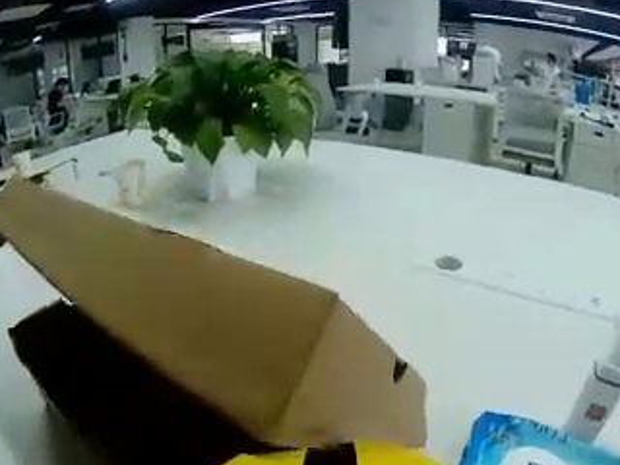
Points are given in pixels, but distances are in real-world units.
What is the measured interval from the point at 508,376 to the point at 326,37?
20.240ft

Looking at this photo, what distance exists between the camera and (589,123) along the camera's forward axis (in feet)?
7.674

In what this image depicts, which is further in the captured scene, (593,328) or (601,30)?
(601,30)

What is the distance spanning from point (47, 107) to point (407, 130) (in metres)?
5.151

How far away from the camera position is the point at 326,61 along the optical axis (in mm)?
5720

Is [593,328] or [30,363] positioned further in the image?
[593,328]

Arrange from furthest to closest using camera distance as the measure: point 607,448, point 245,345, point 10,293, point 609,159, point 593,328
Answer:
point 609,159 > point 10,293 > point 593,328 > point 607,448 > point 245,345

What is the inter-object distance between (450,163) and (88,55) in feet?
21.878

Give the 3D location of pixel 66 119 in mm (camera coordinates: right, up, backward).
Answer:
(-3642, 1755, -5186)

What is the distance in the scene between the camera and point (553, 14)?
492.3cm

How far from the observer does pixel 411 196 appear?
2.570 feet

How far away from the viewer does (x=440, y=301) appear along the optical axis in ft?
1.496

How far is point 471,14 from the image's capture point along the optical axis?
564.9 cm

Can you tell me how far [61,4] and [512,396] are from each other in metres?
7.082

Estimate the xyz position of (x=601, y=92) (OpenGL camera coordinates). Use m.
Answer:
(3.953, 2.029, -4.325)

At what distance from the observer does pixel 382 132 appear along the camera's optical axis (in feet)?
14.516

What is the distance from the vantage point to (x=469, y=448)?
0.227m

